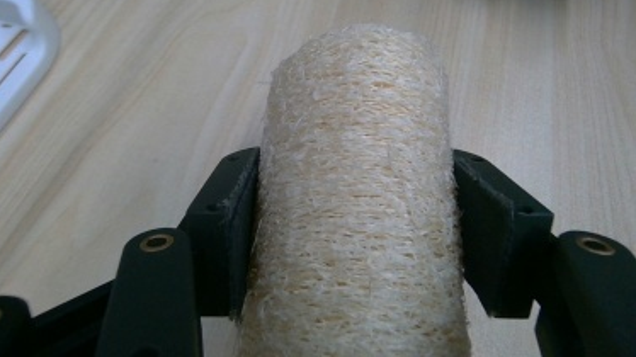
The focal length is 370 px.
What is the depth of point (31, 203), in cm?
12.1
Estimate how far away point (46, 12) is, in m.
0.15
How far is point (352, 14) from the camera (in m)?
0.16
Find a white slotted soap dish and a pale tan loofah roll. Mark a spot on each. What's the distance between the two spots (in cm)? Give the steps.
White slotted soap dish: pixel (9, 31), depth ≈ 15.1 cm
Pale tan loofah roll: pixel (356, 293), depth ≈ 5.4 cm
Offset in the image plane ≈ 15.0 cm
Depth offset = 15.1 - 5.4 = 9.7 cm
Total distance = √(offset in the image plane² + depth offset²) = √(15.0² + 9.7²) = 17.9 cm
